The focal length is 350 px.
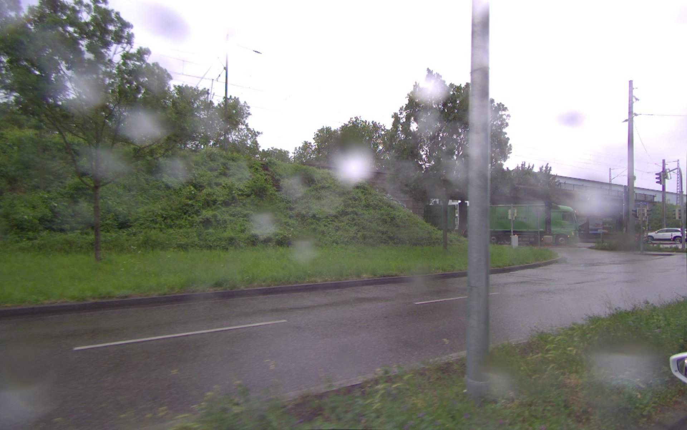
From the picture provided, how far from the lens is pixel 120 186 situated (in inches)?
684

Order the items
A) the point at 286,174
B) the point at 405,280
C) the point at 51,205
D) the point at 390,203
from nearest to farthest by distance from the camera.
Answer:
the point at 405,280, the point at 51,205, the point at 286,174, the point at 390,203

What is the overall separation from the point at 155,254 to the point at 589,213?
211 feet

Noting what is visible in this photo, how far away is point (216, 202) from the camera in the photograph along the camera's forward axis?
18.5m

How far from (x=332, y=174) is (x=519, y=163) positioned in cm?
6508

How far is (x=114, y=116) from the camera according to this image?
11958mm

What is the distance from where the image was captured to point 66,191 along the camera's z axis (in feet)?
50.2

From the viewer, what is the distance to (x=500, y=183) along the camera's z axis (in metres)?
16.4

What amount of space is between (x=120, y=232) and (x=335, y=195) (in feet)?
42.1

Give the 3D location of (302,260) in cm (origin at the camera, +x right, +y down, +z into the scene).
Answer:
(-150, 143, 1220)

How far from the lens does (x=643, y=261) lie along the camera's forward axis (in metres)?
16.9

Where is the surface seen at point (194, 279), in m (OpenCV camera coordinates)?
(-3.79, 1.47, 8.78)

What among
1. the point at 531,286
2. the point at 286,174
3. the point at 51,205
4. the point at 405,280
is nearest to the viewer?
the point at 531,286

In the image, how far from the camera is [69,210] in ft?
46.9

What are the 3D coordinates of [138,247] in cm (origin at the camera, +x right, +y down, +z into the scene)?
(-795, 110, 1349)

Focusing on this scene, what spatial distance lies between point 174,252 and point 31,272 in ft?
14.2

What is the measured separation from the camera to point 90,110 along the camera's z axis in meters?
10.5

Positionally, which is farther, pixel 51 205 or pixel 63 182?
pixel 63 182

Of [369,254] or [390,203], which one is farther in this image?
[390,203]

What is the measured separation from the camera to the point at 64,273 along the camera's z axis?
9.09 meters

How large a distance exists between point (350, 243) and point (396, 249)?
227cm

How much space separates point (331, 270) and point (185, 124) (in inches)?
262

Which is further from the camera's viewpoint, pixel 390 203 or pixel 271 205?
pixel 390 203
